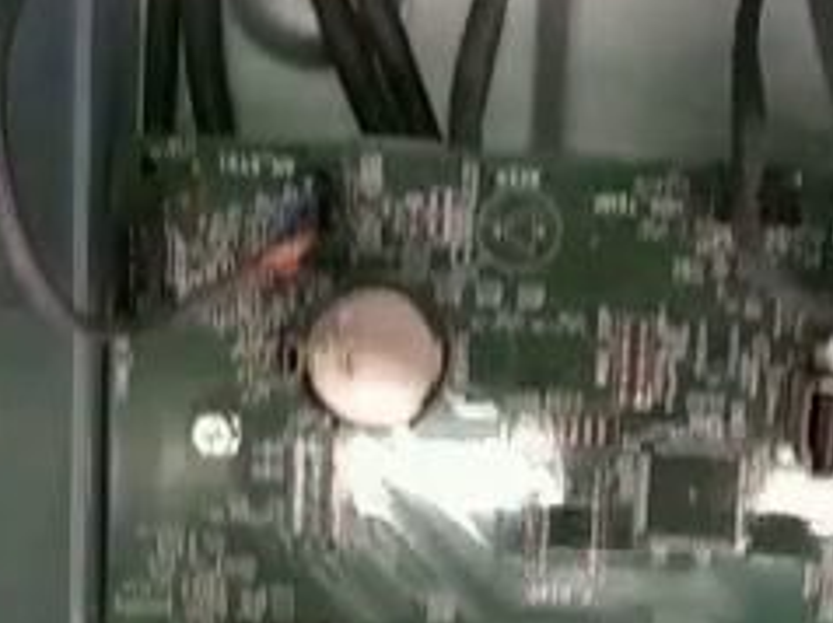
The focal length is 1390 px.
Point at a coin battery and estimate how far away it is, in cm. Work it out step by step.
Position in the image: (376, 351)
Edge pixels: (374, 285), (374, 432)
Apparent size = 432 - 285 = 147 px
Actual size: about 2.2 cm
Distance = focal length * actual size / apparent size = 1390 * 2.2 / 147 = 20.8 cm
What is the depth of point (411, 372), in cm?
20.4
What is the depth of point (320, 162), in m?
0.206
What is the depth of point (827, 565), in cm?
21.6
